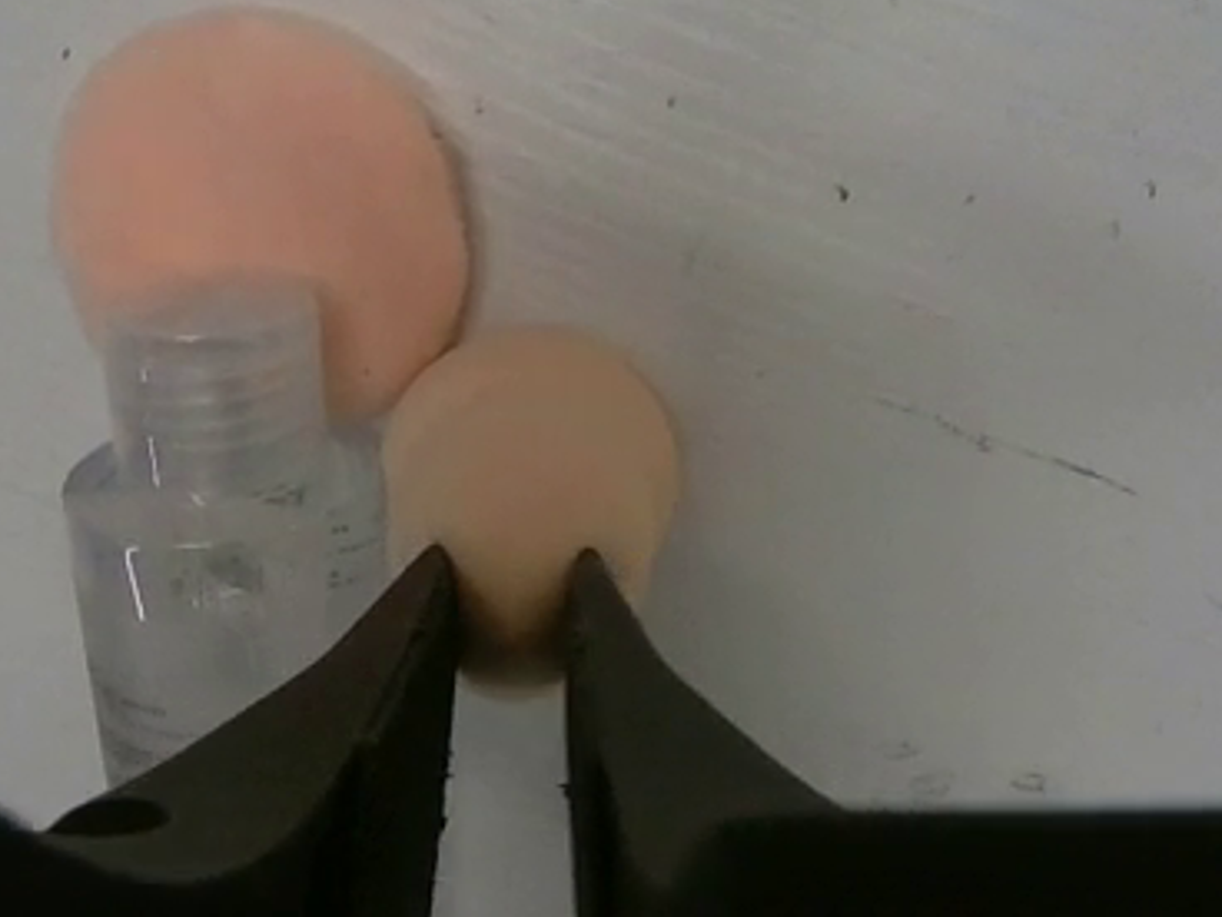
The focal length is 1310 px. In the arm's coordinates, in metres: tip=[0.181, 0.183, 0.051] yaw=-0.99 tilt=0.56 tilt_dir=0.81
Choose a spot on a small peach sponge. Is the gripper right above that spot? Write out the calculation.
Small peach sponge: at (539, 470)
Going straight down, the gripper lands at: (514, 574)
Offset right in the picture ≈ 0.000 m
Offset up in the picture ≈ 0.008 m
Picture right, in the arm's axes = (cos(yaw), sin(yaw)) = (cos(-0.99), sin(-0.99)) = (0.549, -0.836)
Picture up, in the arm's axes = (-sin(yaw), cos(yaw)) = (0.836, 0.549)
Move = offset right · picture right + offset up · picture up = 0.000 · (0.549, -0.836) + 0.008 · (0.836, 0.549) = (0.007, 0.004) m
Goal = tip + move = (0.181, 0.183) + (0.007, 0.004) = (0.188, 0.187) m
Length of the move = √(0.007² + 0.004²) = 0.008 m
Lined up (within 0.02 m)? 0.008 < 0.02, so yes
